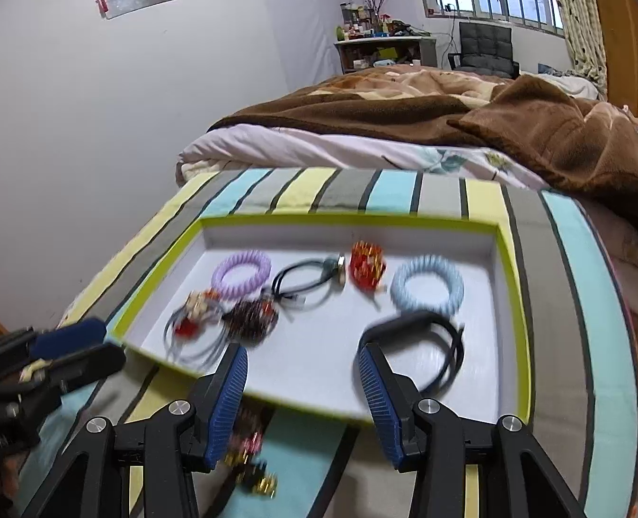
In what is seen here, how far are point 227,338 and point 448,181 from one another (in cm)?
28.2

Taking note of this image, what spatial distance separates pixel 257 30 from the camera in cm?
132.2

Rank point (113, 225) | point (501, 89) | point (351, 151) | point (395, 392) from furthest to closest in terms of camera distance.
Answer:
point (113, 225)
point (501, 89)
point (351, 151)
point (395, 392)

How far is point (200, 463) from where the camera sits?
5.9 centimetres

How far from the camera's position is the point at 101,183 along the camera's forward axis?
0.95 m

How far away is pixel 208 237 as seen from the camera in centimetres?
28.9

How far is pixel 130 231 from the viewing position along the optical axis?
1.14 metres

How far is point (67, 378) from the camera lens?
8.6cm

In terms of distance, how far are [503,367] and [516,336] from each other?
2.2 centimetres

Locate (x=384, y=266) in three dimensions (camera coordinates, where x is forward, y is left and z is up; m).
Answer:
(0.210, -0.048, -0.005)

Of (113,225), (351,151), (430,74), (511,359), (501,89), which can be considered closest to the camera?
(511,359)

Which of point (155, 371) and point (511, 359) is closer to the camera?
point (511, 359)

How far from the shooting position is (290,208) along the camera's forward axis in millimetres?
315

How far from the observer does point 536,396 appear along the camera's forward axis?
12.4cm

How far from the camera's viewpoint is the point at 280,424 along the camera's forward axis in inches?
5.84

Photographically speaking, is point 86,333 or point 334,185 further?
point 334,185

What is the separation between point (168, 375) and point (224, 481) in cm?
9.4

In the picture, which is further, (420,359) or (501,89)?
(501,89)

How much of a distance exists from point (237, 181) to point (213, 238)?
138 millimetres

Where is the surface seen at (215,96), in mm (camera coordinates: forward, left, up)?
(1289, 527, 866)

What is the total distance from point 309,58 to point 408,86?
1324 millimetres

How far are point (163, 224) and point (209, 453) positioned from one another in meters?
0.36

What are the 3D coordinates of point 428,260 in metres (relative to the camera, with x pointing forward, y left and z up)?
(0.209, -0.082, 0.000)
